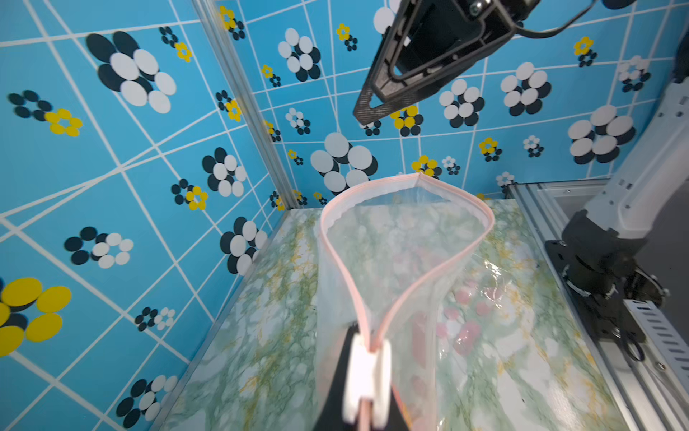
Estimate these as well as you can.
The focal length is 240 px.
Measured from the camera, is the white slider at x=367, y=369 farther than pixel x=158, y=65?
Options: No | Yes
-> No
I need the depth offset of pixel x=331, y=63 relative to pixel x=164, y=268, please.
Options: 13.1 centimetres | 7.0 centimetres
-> 13.1 centimetres
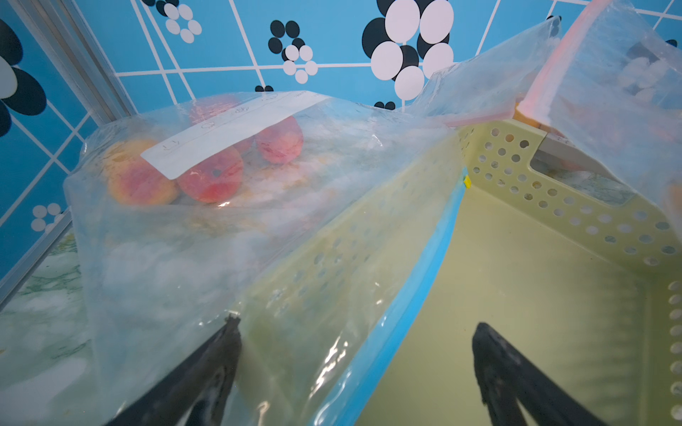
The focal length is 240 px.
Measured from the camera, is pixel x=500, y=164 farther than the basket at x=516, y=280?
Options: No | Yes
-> Yes
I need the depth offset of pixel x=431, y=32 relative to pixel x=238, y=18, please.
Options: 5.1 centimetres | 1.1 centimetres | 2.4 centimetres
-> 5.1 centimetres
